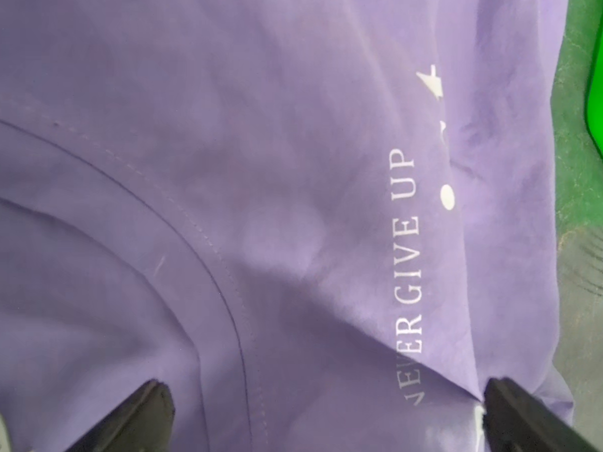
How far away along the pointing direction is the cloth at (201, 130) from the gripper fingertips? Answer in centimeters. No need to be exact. roughly 5 cm
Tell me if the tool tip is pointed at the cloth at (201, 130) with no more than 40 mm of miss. nope
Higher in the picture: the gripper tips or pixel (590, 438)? the gripper tips
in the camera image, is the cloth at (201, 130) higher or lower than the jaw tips higher
